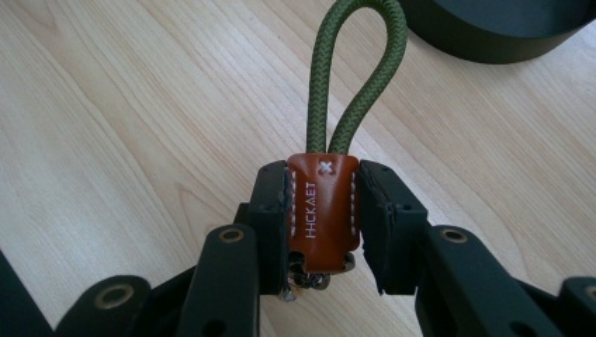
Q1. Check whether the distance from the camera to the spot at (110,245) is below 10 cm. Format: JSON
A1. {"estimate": false}

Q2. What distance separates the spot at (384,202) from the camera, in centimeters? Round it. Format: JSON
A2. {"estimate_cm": 8}

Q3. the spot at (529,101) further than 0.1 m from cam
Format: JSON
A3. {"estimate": true}

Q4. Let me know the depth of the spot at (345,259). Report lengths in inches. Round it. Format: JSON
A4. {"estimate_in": 4}

